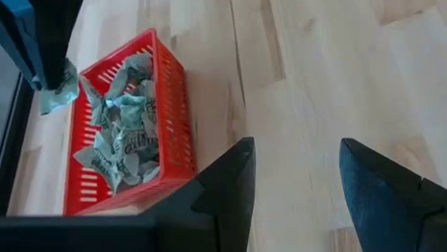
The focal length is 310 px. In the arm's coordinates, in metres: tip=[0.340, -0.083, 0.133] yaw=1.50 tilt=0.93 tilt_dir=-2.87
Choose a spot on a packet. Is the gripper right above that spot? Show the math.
Packet: at (59, 96)
Going straight down, the gripper lands at: (361, 207)
Gap right in the picture ≈ -0.182 m
Gap up in the picture ≈ 0.071 m
Picture right, in the arm's axes = (cos(yaw), sin(yaw)) = (cos(1.50), sin(1.50)) = (0.071, 0.997)
Picture up, in the arm's axes = (-sin(yaw), cos(yaw)) = (-0.997, 0.071)
Move = gap right × picture right + gap up × picture up = -0.182 × (0.071, 0.997) + 0.071 × (-0.997, 0.071) = (-0.084, -0.176) m
Goal = tip + move = (0.340, -0.083) + (-0.084, -0.176) = (0.256, -0.259) m
Distance to move = √((-0.084)² + (-0.176)²) = 0.195 m
Lined up (within 0.02 m)? 0.195 ≥ 0.02, so no
